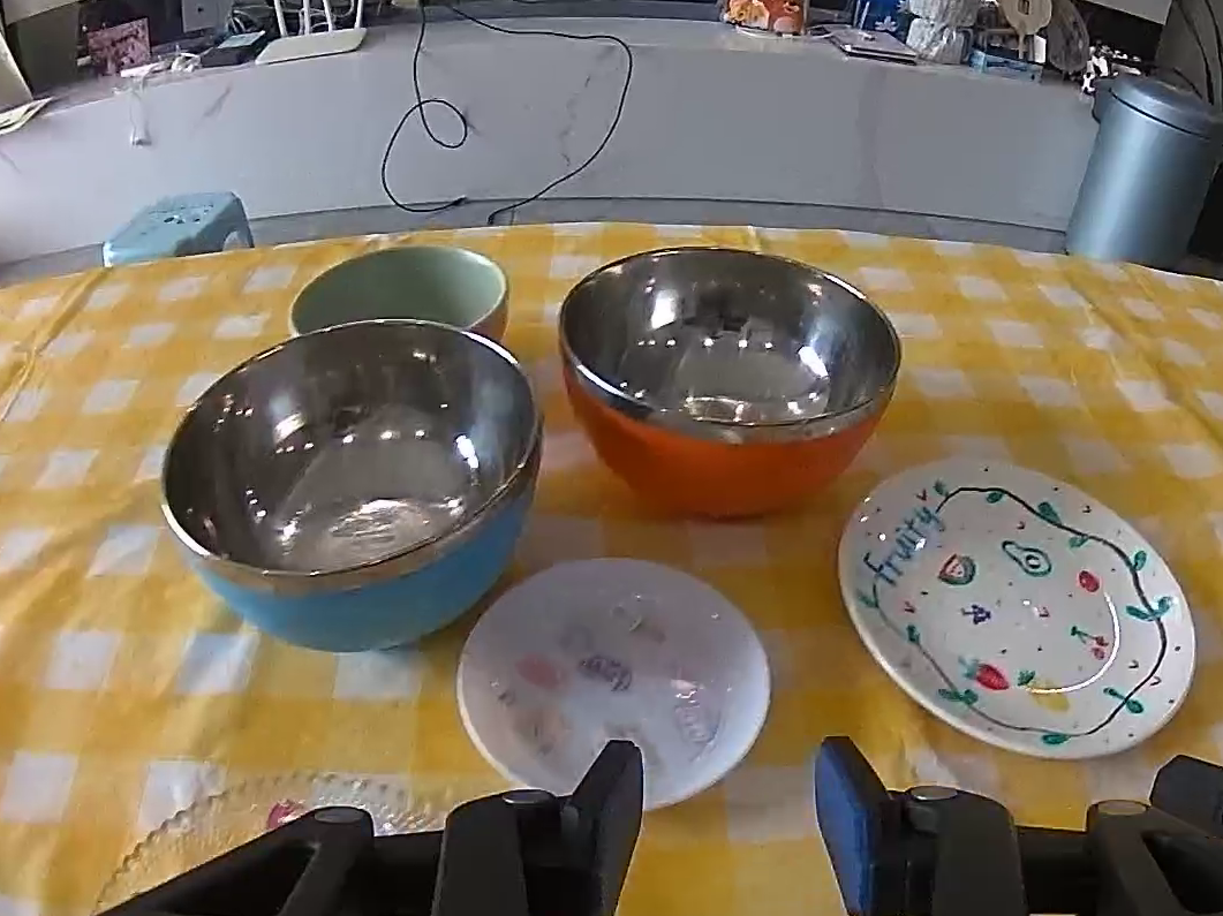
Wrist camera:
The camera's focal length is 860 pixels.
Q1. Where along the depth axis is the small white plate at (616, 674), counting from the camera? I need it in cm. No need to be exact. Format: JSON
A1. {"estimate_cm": 27}

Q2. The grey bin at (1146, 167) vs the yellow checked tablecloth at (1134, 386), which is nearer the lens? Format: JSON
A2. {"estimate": "yellow checked tablecloth"}

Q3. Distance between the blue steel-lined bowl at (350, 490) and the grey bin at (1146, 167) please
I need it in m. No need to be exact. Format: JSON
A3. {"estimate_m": 1.49}

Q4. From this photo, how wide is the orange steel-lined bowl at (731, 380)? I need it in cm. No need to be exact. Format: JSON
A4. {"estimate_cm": 11}

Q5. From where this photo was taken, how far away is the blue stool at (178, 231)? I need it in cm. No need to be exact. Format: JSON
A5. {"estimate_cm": 98}

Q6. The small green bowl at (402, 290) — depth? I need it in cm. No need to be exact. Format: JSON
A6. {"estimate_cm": 36}

